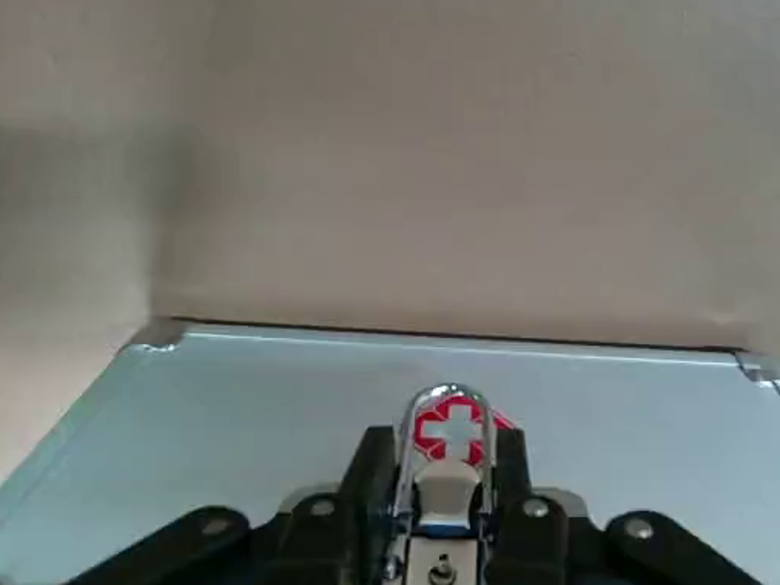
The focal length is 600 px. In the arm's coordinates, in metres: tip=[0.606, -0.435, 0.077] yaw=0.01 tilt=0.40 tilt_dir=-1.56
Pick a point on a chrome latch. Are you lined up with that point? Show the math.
Chrome latch: pixel (449, 420)
Spot straight below the gripper: (447, 460)
Error right in the picture ≈ -0.002 m
Error up in the picture ≈ -0.010 m (as if seen from straight overhead; perspective puts the point's pixel above the landing spot)
Picture right, in the arm's axes = (cos(yaw), sin(yaw)) = (cos(0.01), sin(0.01)) = (1.000, 0.010)
Picture up, in the arm's axes = (-sin(yaw), cos(yaw)) = (-0.010, 1.000)
Move = error right × picture right + error up × picture up = -0.002 × (1.000, 0.010) + (-0.010) × (-0.010, 1.000) = (-0.002, -0.010) m
New position = tip + move = (0.606, -0.435) + (-0.002, -0.010) = (0.604, -0.445) m
Length of the move = √((-0.002)² + (-0.010)²) = 0.010 m
Lined up (within 0.02 m)? 0.010 < 0.02, so yes
